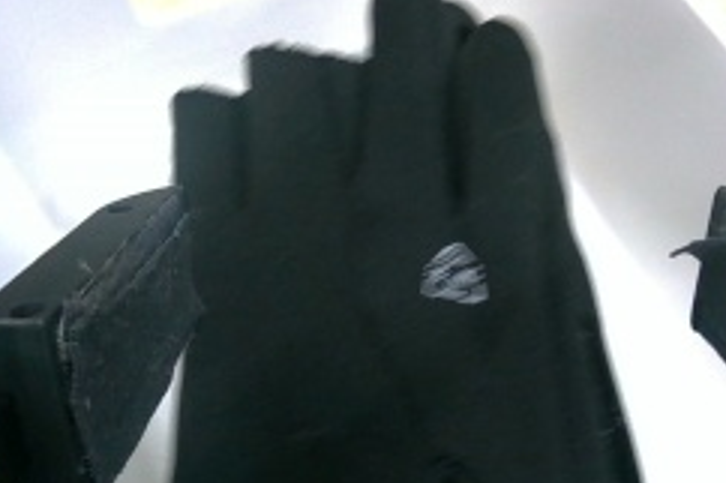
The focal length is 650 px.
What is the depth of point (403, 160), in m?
0.214
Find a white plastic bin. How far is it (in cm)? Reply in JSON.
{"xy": [22, 76], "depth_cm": 20.3}
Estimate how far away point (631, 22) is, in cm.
20.6
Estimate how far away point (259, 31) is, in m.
0.234
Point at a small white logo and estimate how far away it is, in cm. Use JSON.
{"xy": [454, 271], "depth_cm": 19.7}
